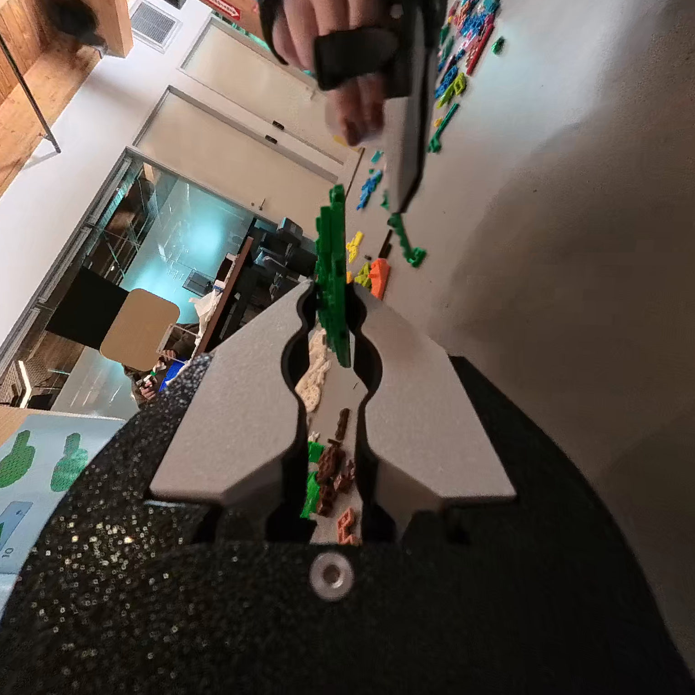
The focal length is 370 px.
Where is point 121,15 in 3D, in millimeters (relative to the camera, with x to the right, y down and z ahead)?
(-2286, -3357, 3326)

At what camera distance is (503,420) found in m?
0.081

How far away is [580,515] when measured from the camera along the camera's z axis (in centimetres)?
6.5

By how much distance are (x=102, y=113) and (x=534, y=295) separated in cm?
500.0

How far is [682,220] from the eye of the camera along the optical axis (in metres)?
0.121

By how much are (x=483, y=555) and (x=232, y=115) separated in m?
5.182

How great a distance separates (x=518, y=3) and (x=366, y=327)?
0.378 meters

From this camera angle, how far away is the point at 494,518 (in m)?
0.064

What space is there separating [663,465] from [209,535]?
11.4cm

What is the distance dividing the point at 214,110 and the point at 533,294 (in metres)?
5.058

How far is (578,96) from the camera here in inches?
7.43

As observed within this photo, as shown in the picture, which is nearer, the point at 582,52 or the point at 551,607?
the point at 551,607

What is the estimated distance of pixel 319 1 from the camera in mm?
185

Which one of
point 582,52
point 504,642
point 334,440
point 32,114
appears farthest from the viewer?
point 32,114

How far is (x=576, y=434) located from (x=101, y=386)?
413.8 cm

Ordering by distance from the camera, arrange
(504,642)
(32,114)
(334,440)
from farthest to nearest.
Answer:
(32,114) > (334,440) > (504,642)

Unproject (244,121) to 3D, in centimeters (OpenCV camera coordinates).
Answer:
(-127.5, -279.9, 425.2)

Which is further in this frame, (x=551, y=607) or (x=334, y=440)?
(x=334, y=440)

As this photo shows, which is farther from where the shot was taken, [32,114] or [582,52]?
[32,114]

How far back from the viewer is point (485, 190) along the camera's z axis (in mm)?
235

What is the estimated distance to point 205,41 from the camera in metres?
4.158

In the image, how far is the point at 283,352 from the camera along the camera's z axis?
0.095 metres

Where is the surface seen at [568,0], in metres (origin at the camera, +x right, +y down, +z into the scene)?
(0.145, -0.229, 0.233)
